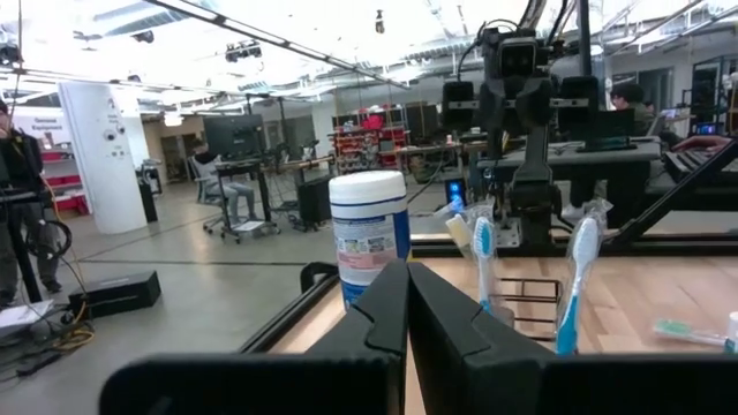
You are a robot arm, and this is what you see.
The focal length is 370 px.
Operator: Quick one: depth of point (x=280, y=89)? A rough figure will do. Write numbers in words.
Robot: four thousand nine hundred eighty-five millimetres
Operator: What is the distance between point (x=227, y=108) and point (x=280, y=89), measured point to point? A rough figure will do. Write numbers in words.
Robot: seven hundred ninety-three millimetres
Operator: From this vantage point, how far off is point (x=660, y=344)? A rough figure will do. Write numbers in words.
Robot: four hundred fourteen millimetres
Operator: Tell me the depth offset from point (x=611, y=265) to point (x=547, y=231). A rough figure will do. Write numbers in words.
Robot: ninety-five millimetres
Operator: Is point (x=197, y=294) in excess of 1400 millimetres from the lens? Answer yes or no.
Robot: yes
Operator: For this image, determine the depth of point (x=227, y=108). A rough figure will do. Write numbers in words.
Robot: five thousand eighty-four millimetres
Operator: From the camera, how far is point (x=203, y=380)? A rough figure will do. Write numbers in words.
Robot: thirty-five millimetres
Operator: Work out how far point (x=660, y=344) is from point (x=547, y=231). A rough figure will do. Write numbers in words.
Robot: three hundred twenty-three millimetres
